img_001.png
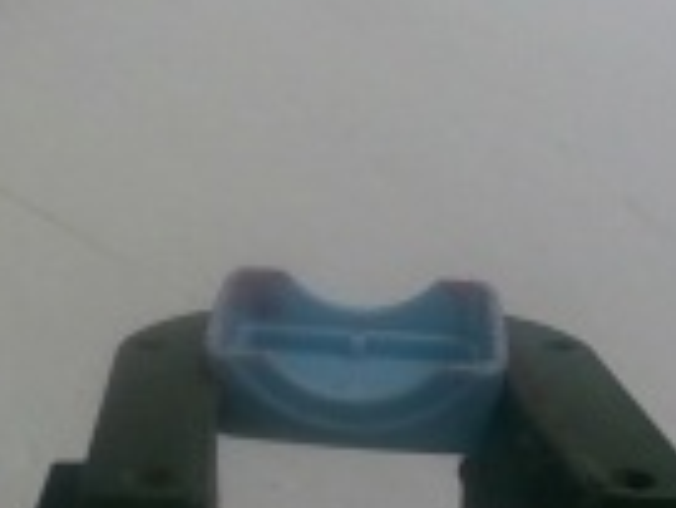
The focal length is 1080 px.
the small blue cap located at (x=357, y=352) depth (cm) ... 8
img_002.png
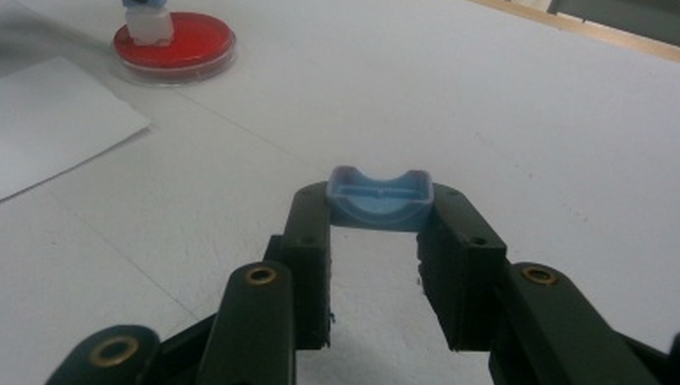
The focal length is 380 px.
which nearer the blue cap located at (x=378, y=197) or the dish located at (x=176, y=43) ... blue cap
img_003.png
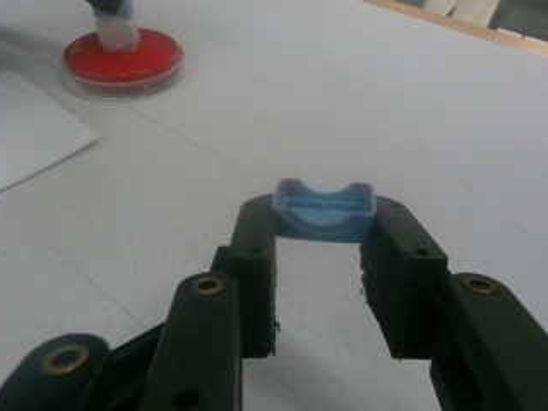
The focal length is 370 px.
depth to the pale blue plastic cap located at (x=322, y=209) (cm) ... 8
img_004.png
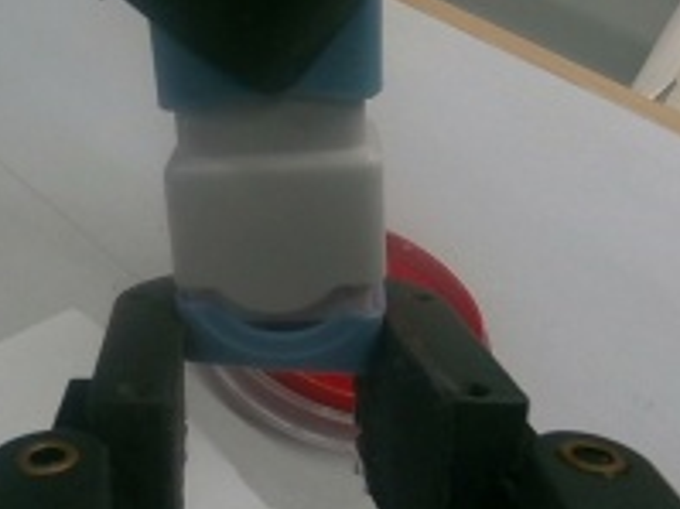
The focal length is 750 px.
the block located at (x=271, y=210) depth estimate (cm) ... 8
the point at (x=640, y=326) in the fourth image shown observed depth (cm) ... 26
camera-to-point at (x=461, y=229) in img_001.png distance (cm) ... 23
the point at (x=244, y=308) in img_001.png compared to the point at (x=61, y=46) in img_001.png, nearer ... point at (x=244, y=308) in img_001.png
